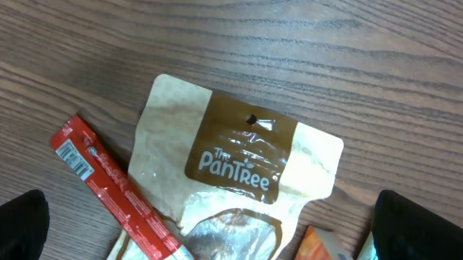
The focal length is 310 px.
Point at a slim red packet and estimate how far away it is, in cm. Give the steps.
Pixel: (79, 148)
Opposite edges: (110, 211), (136, 188)
Apparent span = sqrt((136 - 110)^2 + (211 - 188)^2) = 35 px
True span ≈ 2.7 cm
Depth = focal length * true span / apparent span = 310 * 2.7 / 35 = 23.9 cm
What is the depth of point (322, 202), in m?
0.25
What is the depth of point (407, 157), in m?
0.25
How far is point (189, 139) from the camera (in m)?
0.22
